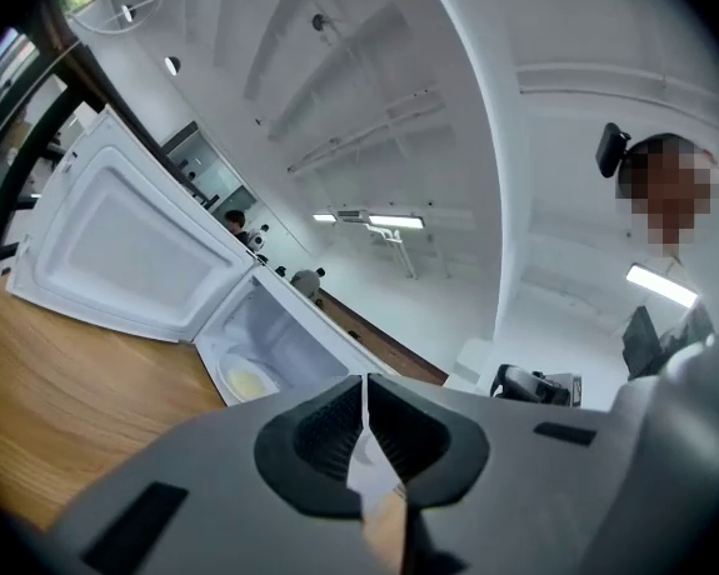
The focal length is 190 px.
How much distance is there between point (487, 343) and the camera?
2.400m

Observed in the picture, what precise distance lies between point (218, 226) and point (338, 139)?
12.938 feet

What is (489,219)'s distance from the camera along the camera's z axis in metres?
1.097

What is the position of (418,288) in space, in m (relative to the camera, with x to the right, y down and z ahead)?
(1.248, 0.018, 3.917)

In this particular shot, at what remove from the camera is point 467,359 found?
7.884ft

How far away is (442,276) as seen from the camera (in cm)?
379.2

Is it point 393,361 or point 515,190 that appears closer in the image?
point 515,190

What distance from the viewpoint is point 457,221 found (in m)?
2.793

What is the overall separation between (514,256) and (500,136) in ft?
4.775

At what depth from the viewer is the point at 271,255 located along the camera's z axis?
568.7 cm

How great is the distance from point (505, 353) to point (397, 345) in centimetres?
184.1

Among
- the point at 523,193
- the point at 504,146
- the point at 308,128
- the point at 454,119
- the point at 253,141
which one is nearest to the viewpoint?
the point at 454,119

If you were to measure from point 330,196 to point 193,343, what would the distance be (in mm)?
5450

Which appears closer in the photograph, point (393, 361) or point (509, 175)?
point (509, 175)

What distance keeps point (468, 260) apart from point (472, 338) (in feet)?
4.681

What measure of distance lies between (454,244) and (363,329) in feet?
8.195

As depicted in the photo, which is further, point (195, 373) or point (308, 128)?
point (308, 128)

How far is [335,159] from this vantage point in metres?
3.630

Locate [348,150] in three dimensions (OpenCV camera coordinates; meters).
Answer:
(-0.217, -2.579, 3.081)

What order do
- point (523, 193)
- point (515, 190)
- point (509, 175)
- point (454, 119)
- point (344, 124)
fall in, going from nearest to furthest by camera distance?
point (454, 119)
point (509, 175)
point (515, 190)
point (523, 193)
point (344, 124)

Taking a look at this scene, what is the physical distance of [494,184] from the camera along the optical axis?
2.900ft

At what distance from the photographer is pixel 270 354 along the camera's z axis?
1.751 feet

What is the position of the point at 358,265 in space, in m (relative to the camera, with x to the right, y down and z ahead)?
(-0.035, -0.617, 5.302)
